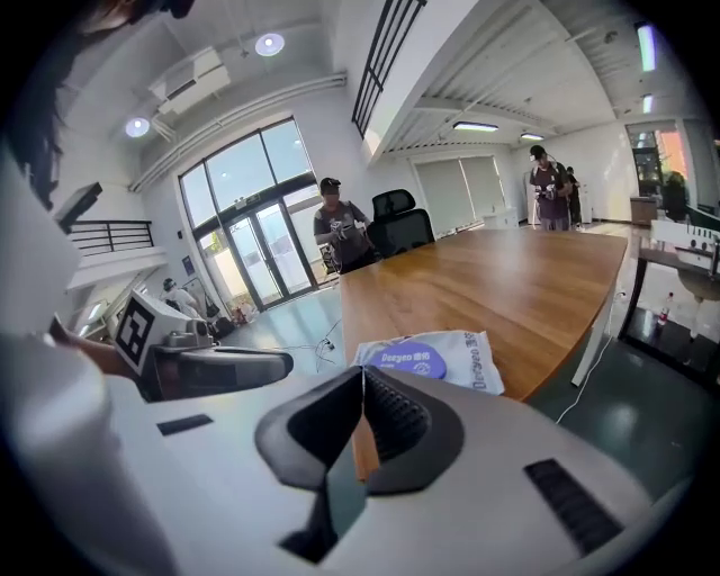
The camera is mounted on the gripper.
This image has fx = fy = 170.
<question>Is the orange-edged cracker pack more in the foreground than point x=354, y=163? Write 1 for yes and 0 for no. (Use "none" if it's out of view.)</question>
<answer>none</answer>
